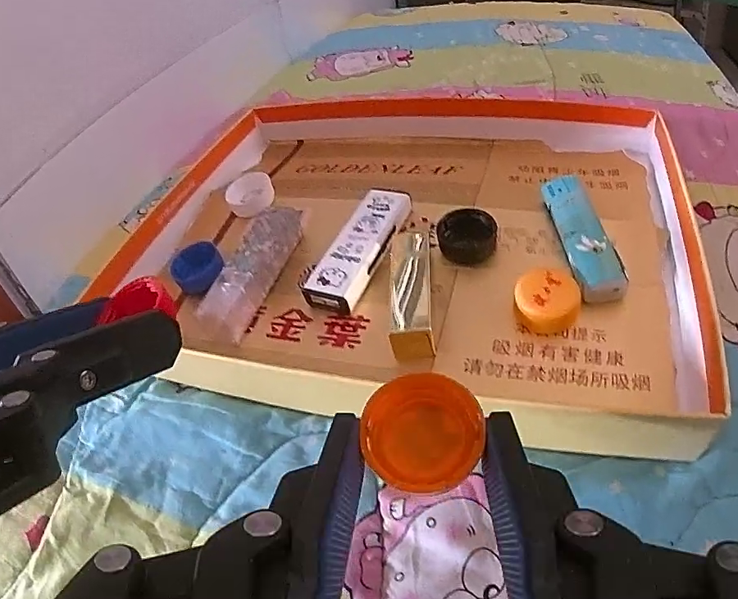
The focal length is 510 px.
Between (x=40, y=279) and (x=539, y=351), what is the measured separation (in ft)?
1.060

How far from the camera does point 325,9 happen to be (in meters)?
0.663

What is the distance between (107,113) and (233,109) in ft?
0.581

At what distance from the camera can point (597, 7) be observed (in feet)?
1.938

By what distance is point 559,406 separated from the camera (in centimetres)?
14.9

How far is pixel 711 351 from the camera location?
0.504 feet

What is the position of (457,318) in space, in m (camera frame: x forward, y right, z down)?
(0.224, 0.040, 0.009)

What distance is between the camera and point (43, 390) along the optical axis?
3.88 inches

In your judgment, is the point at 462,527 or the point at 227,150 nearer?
the point at 462,527

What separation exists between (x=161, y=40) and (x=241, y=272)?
0.283 metres

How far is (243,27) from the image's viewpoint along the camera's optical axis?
490 mm

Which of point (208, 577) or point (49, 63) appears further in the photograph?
point (49, 63)

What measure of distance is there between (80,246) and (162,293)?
23.6 cm

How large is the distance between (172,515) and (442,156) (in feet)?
0.877

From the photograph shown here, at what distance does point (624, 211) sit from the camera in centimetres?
25.2

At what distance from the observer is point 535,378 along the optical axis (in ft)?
0.638

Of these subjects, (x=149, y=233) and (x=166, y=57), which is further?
(x=166, y=57)

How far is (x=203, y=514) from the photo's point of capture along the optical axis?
18.2 centimetres

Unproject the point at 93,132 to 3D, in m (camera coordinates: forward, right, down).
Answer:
(0.331, -0.215, -0.126)

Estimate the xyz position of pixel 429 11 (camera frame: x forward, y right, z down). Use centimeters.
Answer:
(65.6, 7.9, -42.8)

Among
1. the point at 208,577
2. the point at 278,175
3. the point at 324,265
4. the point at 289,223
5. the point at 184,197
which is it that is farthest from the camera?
the point at 278,175

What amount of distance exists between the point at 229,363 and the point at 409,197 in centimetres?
13.8

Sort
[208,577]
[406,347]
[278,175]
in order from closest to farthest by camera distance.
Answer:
1. [208,577]
2. [406,347]
3. [278,175]
